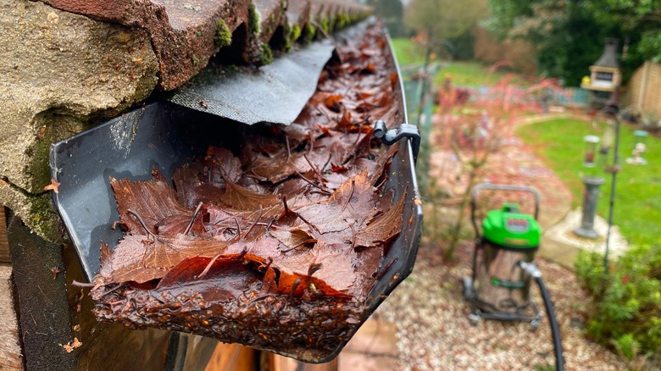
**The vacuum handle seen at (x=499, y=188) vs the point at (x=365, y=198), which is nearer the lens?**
The vacuum handle seen at (x=499, y=188) and the point at (x=365, y=198) differ in depth, and the closer of them is the point at (x=365, y=198).

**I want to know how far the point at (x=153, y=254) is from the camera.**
The camera depth at the point at (x=153, y=254) is 157cm.

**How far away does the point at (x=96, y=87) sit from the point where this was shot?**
The point at (x=96, y=87) is at a depth of 158cm.

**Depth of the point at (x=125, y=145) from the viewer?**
The point at (x=125, y=145) sits 162cm from the camera.

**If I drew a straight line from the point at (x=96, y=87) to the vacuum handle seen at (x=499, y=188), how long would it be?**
The point at (x=96, y=87) and the vacuum handle seen at (x=499, y=188) are 297cm apart.

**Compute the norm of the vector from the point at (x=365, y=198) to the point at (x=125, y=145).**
The vector from the point at (x=365, y=198) to the point at (x=125, y=145) has a length of 60cm.

